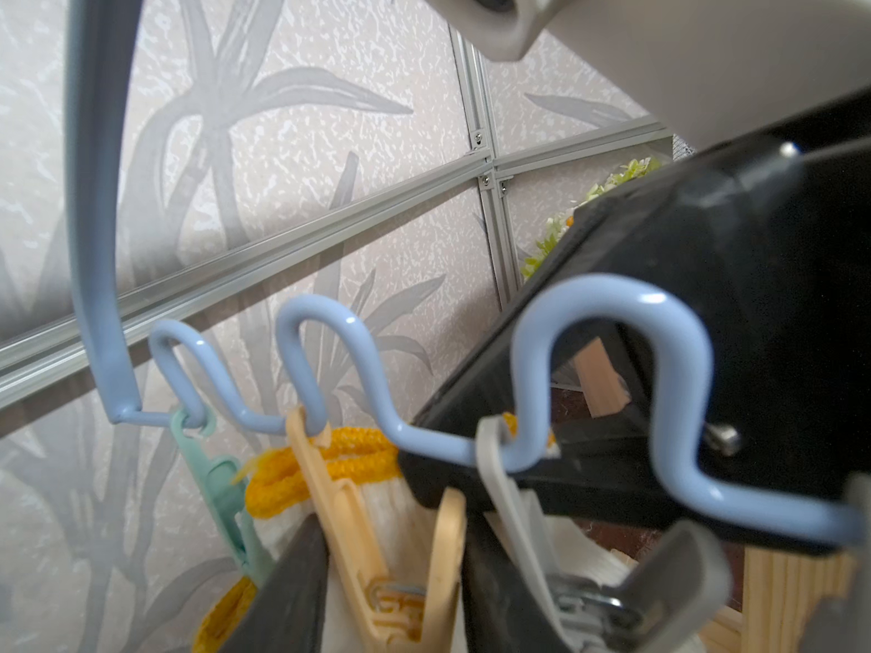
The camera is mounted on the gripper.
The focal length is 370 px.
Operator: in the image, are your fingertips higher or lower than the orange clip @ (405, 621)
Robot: Higher
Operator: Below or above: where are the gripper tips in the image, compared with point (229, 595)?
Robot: Above
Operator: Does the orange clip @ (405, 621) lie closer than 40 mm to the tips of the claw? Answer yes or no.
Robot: Yes
